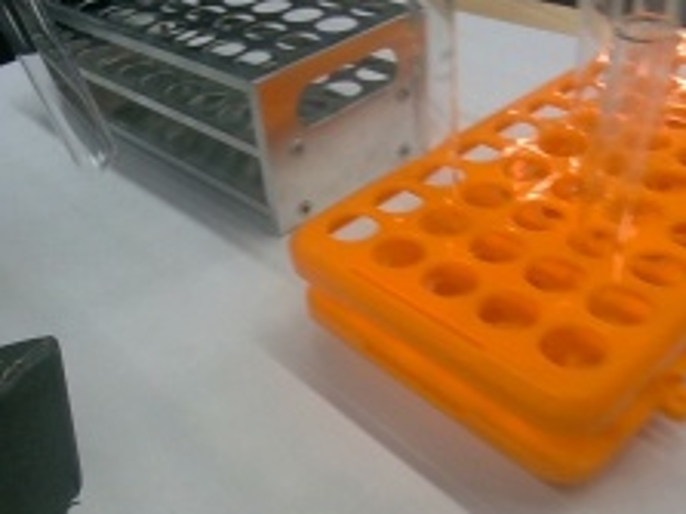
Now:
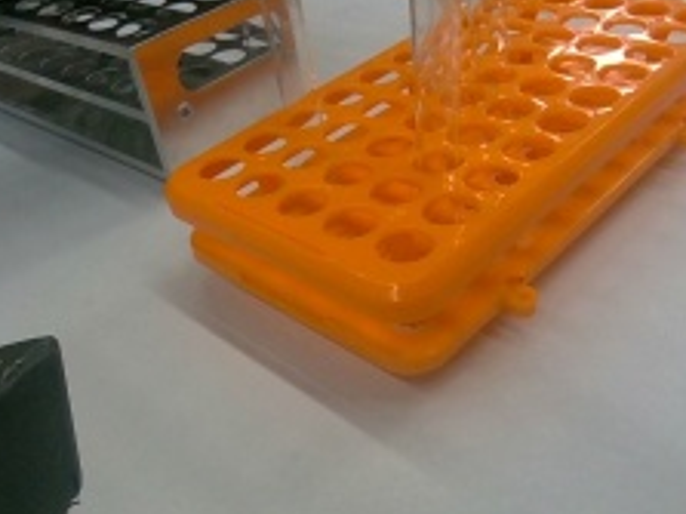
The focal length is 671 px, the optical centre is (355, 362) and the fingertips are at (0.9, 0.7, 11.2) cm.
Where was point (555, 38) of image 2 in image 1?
out of view
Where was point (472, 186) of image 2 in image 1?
[639, 275]
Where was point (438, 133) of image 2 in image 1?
[594, 207]
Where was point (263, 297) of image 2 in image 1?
[388, 370]
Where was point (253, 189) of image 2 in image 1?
[392, 257]
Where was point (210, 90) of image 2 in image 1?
[325, 125]
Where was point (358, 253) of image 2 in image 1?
[520, 351]
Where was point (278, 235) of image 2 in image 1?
[425, 317]
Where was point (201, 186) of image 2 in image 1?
[332, 247]
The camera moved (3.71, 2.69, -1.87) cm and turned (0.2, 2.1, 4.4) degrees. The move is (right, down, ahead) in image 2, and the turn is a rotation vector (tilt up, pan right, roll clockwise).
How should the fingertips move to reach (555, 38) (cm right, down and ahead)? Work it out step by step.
Same point in image 1: out of view, so can't triangulate
Estimated depth ≈ 30.2 cm
Right of the camera ≈ 9.1 cm
Down from the camera ≈ -14.7 cm
Offset = (right, down, depth) - fingertips = (9.1, -14.7, 30.2) - (0.9, 0.7, 11.2) = (8.2, -15.4, 19.0) cm
Would the fingertips close on that exact spot? no
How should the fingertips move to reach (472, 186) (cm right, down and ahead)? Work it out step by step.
Same point in image 1: (639, 275)
Lens distortion: small
Without the rotation = (639, 275) rotated by (-0.2, -2.1, -4.4) degrees = (603, 258)
Disparity in x = 603 - 472 = 131 px
Pixels from centre = 603 - 355 = 248 px
Depth = (focal length * move right - pixels from centre * move ahead) / disparity = (671 * 3.71 - 248 * (-1.87)) / 131 = (2489.41 - (-463.76)) / 131 = 2953.17 / 131 = 22.5 cm
Right of the camera = (x - centre x) * depth / focal length = (472 - 355) * 22.5 / 671 = 3.9 cm
Down from the camera = (y - centre y) * depth / focal length = (186 - 362) * 22.5 / 671 = -5.9 cm
Offset = (right, down, depth) - fingertips = (3.9, -5.9, 22.5) - (0.9, 0.7, 11.2) = (3.0, -6.6, 11.3) cm
Would the fingertips close on that exact spot? no
